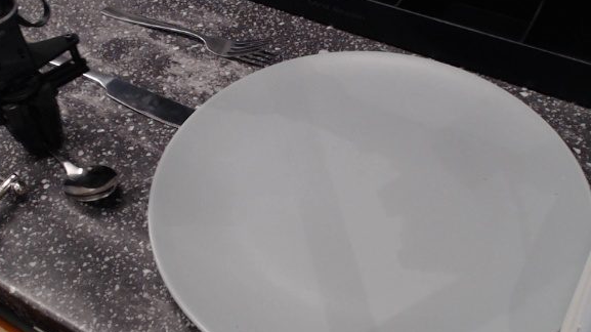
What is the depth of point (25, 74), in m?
0.41
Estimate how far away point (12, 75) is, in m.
0.40
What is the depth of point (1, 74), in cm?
39.5
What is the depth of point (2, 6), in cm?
37.0
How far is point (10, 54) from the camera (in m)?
0.39
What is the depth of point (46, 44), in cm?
42.6
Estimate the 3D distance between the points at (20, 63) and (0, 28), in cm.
3.6
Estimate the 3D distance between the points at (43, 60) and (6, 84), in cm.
2.9
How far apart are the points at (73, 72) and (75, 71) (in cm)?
0.2
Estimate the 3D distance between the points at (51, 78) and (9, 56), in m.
0.04
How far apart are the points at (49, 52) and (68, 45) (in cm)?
1.3
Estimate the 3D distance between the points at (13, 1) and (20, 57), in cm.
3.6
